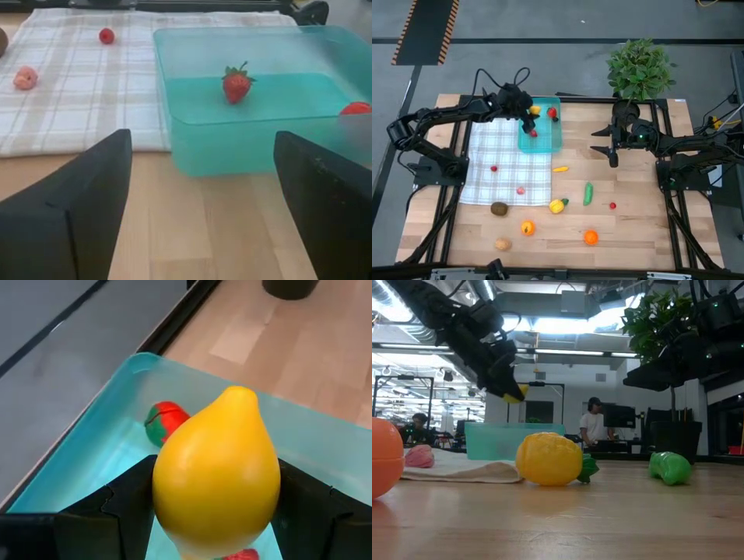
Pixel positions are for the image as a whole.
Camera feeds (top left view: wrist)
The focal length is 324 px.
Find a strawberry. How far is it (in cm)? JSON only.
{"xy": [237, 84], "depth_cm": 37.7}
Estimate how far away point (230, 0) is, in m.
0.66
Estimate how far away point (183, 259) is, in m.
0.24
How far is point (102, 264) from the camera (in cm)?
8.0
